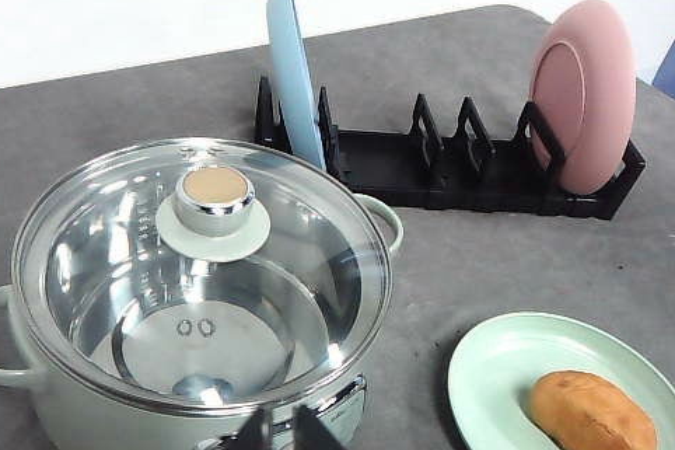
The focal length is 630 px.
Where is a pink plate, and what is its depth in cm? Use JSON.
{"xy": [581, 90], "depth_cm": 62.8}
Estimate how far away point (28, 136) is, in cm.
70.7
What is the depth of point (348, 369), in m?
0.373
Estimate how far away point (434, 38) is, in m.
1.005
